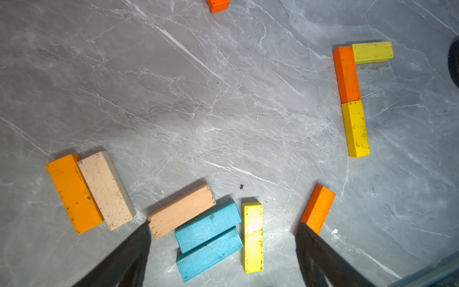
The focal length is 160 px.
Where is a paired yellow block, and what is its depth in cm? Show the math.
Pixel: (252, 208)
Edge pixels: (243, 237), (263, 237)
Size in pixels = 263 - 243 = 20 px
Physical size ≈ 2.9 cm
Distance from the camera = focal length · physical size / size in pixels = 160 · 2.9 / 20 = 23.2 cm
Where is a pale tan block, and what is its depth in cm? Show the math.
Pixel: (99, 172)
Edge pixels: (91, 155), (124, 223)
Size in pixels = √((124 - 91)² + (223 - 155)²) = 76 px
Physical size ≈ 8.8 cm
Distance from the camera = focal length · physical size / size in pixels = 160 · 8.8 / 76 = 18.5 cm
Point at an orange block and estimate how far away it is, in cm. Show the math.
Pixel: (79, 201)
Edge pixels: (61, 157), (92, 227)
Size in pixels = √((92 - 61)² + (227 - 157)²) = 77 px
Physical size ≈ 8.6 cm
Distance from the camera = focal length · physical size / size in pixels = 160 · 8.6 / 77 = 17.9 cm
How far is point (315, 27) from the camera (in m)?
0.28
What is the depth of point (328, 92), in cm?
28.4
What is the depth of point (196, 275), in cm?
21.5
